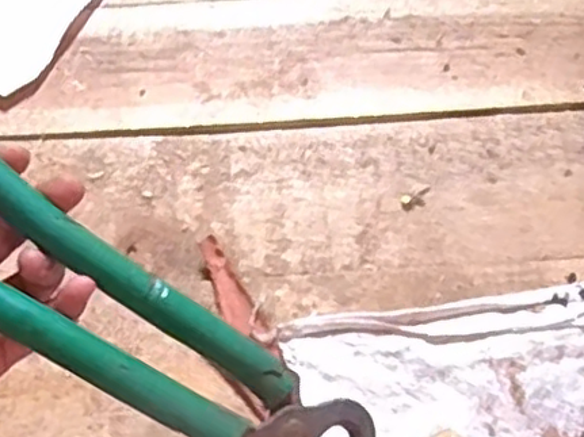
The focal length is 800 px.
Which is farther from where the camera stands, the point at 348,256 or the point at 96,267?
the point at 348,256

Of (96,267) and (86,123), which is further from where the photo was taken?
(86,123)

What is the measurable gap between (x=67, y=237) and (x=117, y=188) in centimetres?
31.7

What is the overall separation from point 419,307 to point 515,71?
242 millimetres

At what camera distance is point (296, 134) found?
684mm

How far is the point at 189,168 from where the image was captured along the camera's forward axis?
0.670 meters

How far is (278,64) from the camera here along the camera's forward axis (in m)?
0.709

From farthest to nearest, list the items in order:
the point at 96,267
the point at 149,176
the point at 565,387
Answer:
the point at 149,176 → the point at 565,387 → the point at 96,267

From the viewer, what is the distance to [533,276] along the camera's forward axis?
2.106 feet

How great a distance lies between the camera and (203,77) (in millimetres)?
703

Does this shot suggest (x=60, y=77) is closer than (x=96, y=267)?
No

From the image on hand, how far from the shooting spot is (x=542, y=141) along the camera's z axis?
2.247 ft

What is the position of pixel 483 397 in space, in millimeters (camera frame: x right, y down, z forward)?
(140, 131, 590)

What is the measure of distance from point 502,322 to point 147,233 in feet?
0.945

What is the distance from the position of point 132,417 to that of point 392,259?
9.22 inches

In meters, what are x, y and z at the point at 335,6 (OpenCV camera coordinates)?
(0.040, -0.195, 0.735)

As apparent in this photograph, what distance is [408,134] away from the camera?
687mm

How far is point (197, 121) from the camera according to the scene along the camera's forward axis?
2.255 ft

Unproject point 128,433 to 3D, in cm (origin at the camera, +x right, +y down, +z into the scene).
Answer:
(-11.9, 15.6, 58.0)

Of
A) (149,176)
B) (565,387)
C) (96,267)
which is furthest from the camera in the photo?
(149,176)

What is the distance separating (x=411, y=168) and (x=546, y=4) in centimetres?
21.3

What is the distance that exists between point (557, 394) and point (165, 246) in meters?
0.321

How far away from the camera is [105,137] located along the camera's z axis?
682mm
